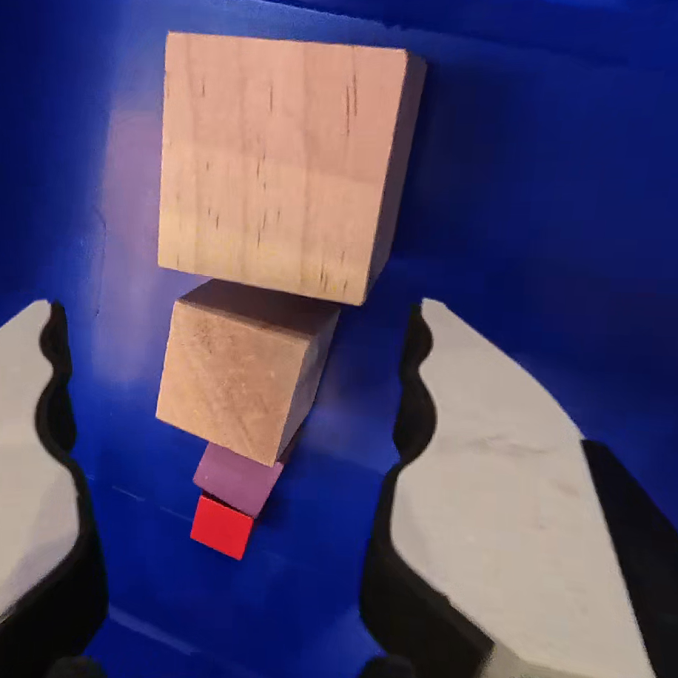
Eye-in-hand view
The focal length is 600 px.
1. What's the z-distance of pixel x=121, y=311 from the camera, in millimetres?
204
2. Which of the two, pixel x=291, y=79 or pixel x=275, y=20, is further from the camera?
pixel x=275, y=20
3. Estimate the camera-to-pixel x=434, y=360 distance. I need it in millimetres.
109
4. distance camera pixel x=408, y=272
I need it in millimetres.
181
